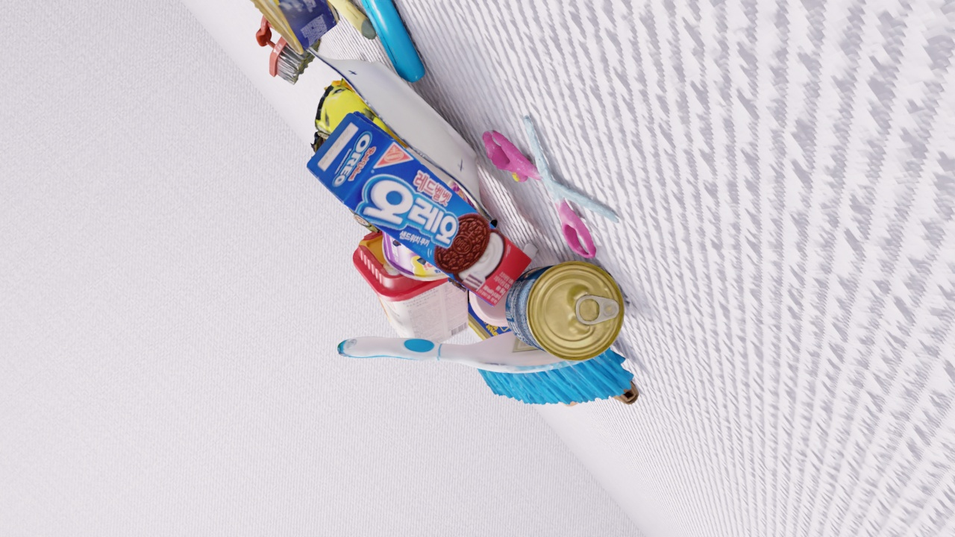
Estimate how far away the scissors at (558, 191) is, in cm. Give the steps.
Edge pixels: (484, 131), (595, 257)
Actual size across the view ≈ 11.3 cm
Size in the image = √((595 − 484)² + (257 − 131)²) = 168 px
Focal length ≈ 680 px
Distance from the camera = focal length × actual size ÷ size in the image = 680 × 11.3 ÷ 168 = 45.7 cm
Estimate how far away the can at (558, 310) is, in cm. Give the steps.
Edge pixels: (506, 310), (624, 310)
Actual size across the view ≈ 9.7 cm
Size in the image = 624 − 506 = 118 px
Distance from the camera = focal length × actual size ÷ size in the image = 680 × 9.7 ÷ 118 = 55.9 cm
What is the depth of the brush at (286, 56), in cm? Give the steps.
Edge pixels: (255, 34), (304, 72)
Actual size across the view ≈ 7.4 cm
Size in the image = √((304 − 255)² + (72 − 34)²) = 62 px
Distance from the camera = focal length × actual size ÷ size in the image = 680 × 7.4 ÷ 62 = 81.2 cm
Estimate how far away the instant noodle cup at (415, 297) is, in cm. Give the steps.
Edge pixels: (353, 252), (465, 329)
Actual size across the view ≈ 15.4 cm
Size in the image = √((465 − 353)² + (329 − 252)²) = 136 px
Distance from the camera = focal length × actual size ÷ size in the image = 680 × 15.4 ÷ 136 = 77.0 cm
